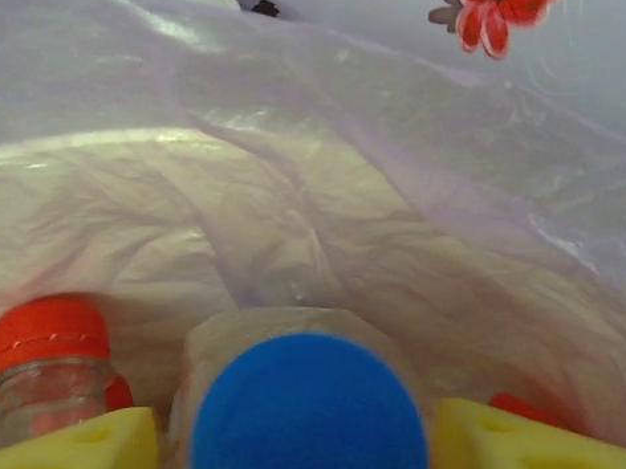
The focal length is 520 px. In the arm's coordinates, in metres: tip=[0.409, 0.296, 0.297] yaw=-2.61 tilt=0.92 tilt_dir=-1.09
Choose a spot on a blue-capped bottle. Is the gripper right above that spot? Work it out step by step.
Blue-capped bottle: at (308, 439)
Going straight down, the gripper lands at: (294, 429)
Error right in the picture ≈ 0.002 m
Error up in the picture ≈ -0.003 m
Picture right, in the arm's axes = (cos(yaw), sin(yaw)) = (cos(-2.61), sin(-2.61)) = (-0.862, -0.507)
Picture up, in the arm's axes = (-sin(yaw), cos(yaw)) = (0.507, -0.862)
Move = error right * picture right + error up * picture up = 0.002 * (-0.862, -0.507) + (-0.003) * (0.507, -0.862) = (-0.003, 0.002) m
Target = tip + move = (0.409, 0.296) + (-0.003, 0.002) = (0.406, 0.298) m
Length of the move = sqrt((-0.003)^2 + 0.002^2) = 0.004 m
Lined up (within 0.02 m)? 0.004 < 0.02, so yes
